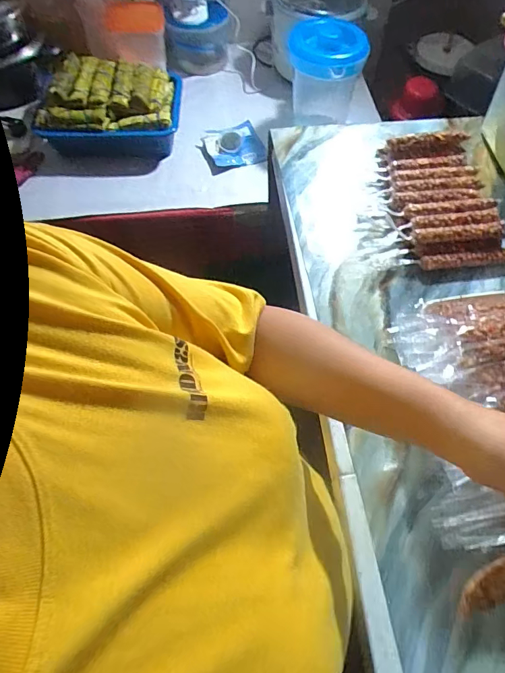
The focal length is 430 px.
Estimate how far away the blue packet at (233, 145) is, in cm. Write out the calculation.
Edges: (205, 156), (261, 140)
Physical size ≈ 14.2 cm
Apparent size = √((261 − 205)² + (156 − 140)²) = 58 px
Distance from the camera = focal length × physical size ÷ apparent size = 430 × 14.2 ÷ 58 = 105.3 cm
